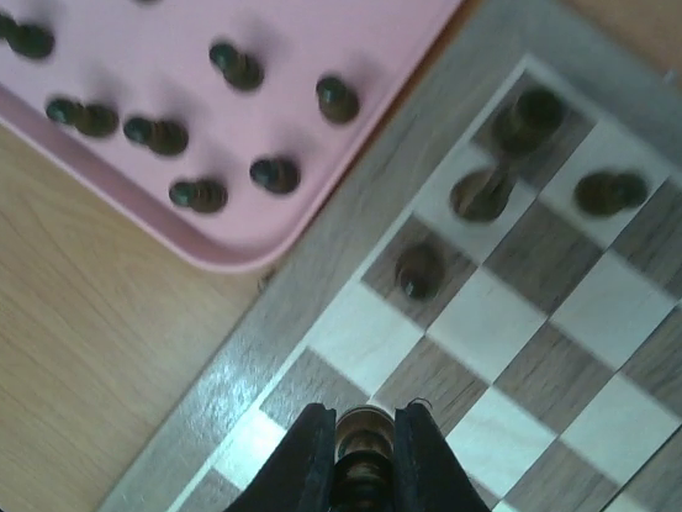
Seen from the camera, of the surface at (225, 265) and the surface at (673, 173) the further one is the surface at (225, 265).
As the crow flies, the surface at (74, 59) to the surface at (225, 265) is 4.3 in.
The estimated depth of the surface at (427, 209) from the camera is 6.6 in.
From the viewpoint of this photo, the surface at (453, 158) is 6.5 in away.
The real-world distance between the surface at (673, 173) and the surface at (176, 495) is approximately 8.4 in.
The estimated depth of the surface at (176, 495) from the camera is 7.4 in.
